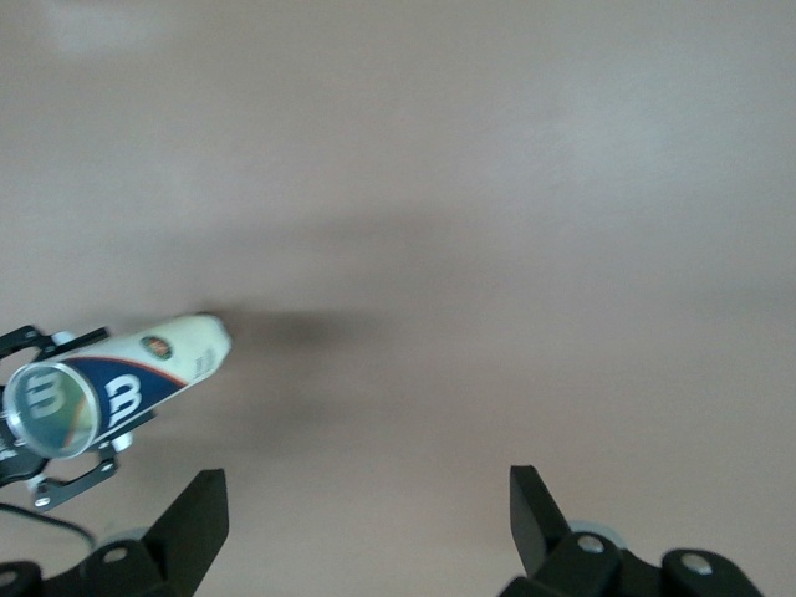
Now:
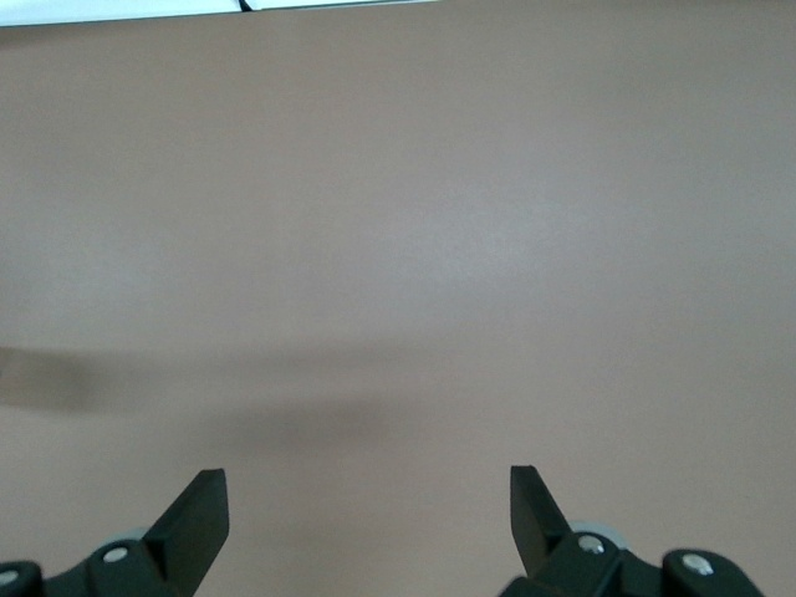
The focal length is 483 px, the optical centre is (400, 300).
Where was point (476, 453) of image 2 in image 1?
out of view
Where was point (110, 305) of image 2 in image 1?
[352, 268]
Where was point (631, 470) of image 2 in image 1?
out of view
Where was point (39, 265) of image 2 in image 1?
[268, 221]
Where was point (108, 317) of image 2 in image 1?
[351, 282]
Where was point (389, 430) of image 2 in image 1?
[689, 419]
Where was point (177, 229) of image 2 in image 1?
[435, 174]
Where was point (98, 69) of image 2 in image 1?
out of view
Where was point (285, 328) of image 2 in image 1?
[569, 298]
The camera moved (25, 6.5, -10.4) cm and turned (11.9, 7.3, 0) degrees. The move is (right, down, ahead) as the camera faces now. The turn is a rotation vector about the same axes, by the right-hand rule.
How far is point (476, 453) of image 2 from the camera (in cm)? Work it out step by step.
Same point in image 1: out of view, so can't triangulate
Estimated depth ~ 59.5 cm
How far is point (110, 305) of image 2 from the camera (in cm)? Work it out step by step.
Same point in image 1: (352, 268)
Lens distortion: small
With the camera's turn undone = (352, 268) rotated by (-11.9, -7.3, 0) degrees = (288, 369)
Parallax in x = 288 - 110 = 178 px
Pixels from centre = 288 - 400 = -112 px
Depth = (focal length * move right - pixels from centre * move ahead) / parallax = (483 * 25 - (-112) * (-10.4)) / 178 = (12075 - 1164.8) / 178 = 10910.2 / 178 = 61.3 cm
